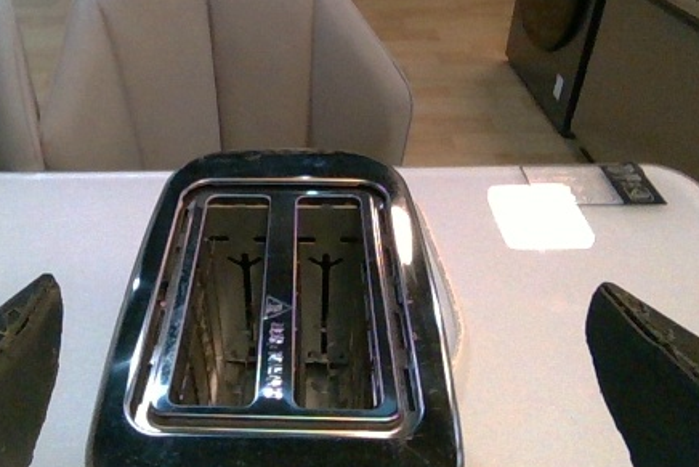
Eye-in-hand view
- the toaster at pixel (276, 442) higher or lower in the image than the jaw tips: lower
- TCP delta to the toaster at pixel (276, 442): left 6 millimetres, down 144 millimetres and forward 79 millimetres
